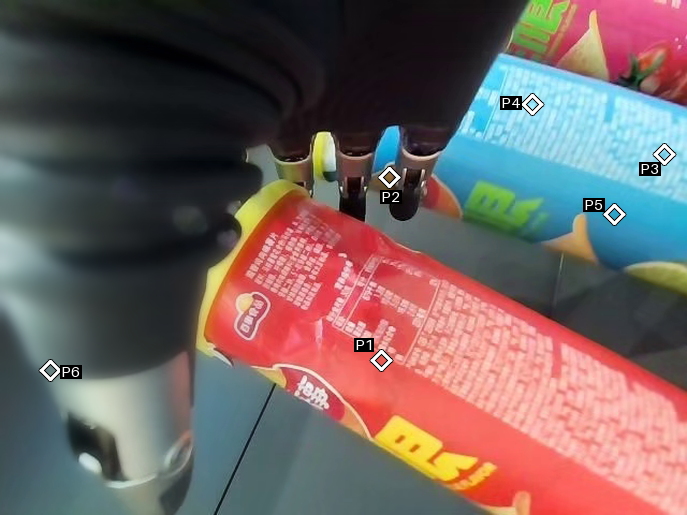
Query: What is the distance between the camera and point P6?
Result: Looks like 56 mm.
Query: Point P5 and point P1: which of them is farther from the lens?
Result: Point P5, by depth.
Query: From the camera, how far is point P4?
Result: That's 137 mm.
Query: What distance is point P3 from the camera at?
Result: About 131 mm from the camera.
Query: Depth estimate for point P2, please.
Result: 167 mm.
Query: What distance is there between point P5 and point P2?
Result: Around 97 mm.
